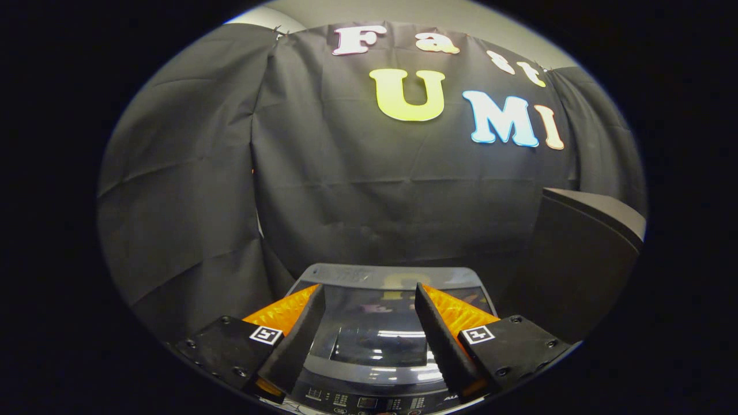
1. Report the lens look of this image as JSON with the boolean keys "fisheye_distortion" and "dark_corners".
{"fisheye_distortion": true, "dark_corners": true}
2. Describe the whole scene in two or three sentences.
A wide fisheye view shows two gripper fingers with orange parts and black-and-white markers reaching in over a dark, glossy appliance with a control panel along its near edge. Behind it hangs a creased black backdrop with colourful letters spelling "Fast UMI". A dark box-like object stands on the right.
3. Quick one: depth of the spot at (448, 105) in centimeters? No need to be exact.
61
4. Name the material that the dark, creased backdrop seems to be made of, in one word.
Fabric
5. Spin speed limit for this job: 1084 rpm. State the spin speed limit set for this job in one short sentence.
The spin speed limit is 1084 rpm.
6. Work out how far the black cloth wall at (346, 190) is from the camera's viewpoint. [centimeters] No need to be exact.
67
